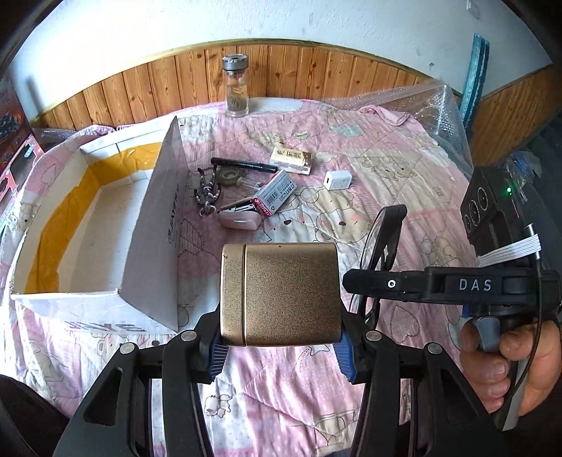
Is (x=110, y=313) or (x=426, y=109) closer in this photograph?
(x=110, y=313)

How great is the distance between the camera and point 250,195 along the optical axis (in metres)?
0.352

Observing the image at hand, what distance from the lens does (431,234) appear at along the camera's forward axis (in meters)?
0.326

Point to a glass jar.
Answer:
[236,86]

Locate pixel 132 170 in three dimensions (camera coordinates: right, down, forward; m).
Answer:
(-0.294, -0.134, 0.340)

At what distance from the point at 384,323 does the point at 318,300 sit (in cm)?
20.7

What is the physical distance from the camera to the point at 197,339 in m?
0.073

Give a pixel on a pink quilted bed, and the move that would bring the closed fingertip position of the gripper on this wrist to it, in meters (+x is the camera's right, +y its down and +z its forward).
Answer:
(404, 176), offset (0.283, -0.176, 0.290)

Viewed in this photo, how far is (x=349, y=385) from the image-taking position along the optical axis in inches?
7.55

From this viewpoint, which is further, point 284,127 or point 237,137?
point 284,127

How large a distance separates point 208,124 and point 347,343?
59.9 cm

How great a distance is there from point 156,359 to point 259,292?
0.051m

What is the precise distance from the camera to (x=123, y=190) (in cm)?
34.7

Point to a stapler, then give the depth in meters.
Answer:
(241, 220), 0.298 meters

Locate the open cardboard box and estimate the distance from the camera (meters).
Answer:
(155, 225), 0.197 meters

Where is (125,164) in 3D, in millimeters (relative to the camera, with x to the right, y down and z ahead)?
(-303, -144, 323)

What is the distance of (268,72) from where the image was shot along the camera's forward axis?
516 mm

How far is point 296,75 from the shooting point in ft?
1.745

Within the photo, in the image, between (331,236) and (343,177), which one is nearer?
(331,236)

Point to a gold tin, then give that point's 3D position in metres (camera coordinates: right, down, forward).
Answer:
(281, 294), at (0.000, 0.023, 0.086)

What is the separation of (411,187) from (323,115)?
35.3 centimetres

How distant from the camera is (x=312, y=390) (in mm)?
189
